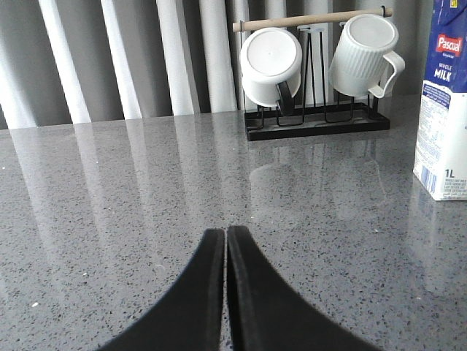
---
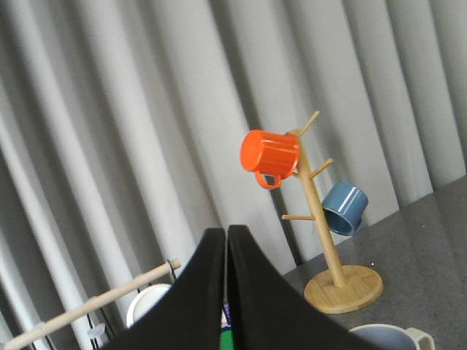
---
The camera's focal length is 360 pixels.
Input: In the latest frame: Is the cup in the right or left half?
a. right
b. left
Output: a. right
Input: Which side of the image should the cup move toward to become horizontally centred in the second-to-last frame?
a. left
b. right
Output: a. left
